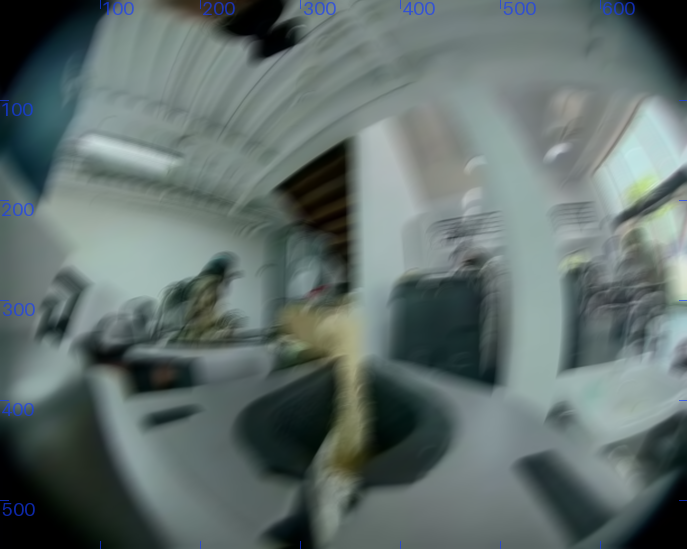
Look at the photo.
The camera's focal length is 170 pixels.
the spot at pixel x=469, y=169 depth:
10.8 feet
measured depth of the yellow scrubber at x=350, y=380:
0.3 feet
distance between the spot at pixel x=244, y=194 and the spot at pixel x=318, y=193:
3.5 feet
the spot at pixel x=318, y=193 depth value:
7.0 feet
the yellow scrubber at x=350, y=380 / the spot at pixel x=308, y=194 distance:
8.3 feet
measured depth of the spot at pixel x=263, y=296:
10.8 feet
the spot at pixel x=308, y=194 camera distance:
7.4 feet
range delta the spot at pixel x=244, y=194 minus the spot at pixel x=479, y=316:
4.4 feet
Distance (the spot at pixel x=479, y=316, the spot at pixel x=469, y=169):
14.9 feet
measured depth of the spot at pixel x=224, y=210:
8.3 feet
